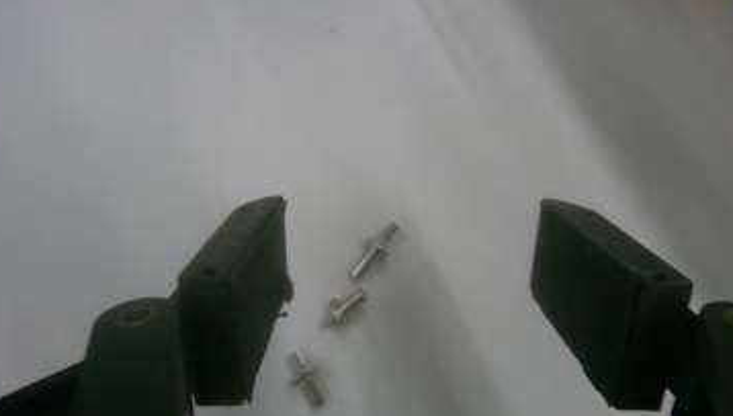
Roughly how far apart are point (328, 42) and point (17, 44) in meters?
0.111

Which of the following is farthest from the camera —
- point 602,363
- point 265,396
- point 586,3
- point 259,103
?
point 586,3

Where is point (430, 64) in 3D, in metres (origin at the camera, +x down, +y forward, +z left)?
(-0.054, 0.167, -0.024)

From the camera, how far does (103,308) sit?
13.7 centimetres

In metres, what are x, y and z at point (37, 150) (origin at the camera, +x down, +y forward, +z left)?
(-0.019, 0.148, 0.110)

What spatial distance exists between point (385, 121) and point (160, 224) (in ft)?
0.273

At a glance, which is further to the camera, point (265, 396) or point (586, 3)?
point (586, 3)

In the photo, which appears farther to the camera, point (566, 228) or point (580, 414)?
point (580, 414)

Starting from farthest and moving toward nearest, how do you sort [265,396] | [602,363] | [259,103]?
[259,103]
[265,396]
[602,363]

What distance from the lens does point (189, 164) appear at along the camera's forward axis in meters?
0.150

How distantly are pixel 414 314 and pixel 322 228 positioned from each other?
0.041 meters

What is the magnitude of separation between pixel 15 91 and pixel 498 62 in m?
0.174

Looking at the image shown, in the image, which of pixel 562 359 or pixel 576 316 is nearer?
pixel 576 316

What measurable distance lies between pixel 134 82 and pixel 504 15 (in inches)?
5.61

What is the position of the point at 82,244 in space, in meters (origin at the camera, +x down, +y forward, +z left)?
(0.012, 0.141, 0.090)

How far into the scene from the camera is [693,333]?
0.065 meters

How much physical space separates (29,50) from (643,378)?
0.203m

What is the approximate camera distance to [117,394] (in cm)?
5.1

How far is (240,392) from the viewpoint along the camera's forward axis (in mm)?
70

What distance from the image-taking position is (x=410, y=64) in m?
0.166

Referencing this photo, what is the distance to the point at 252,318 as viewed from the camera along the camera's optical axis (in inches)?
2.96

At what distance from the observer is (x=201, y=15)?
165 millimetres

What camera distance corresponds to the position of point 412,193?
15.3 centimetres
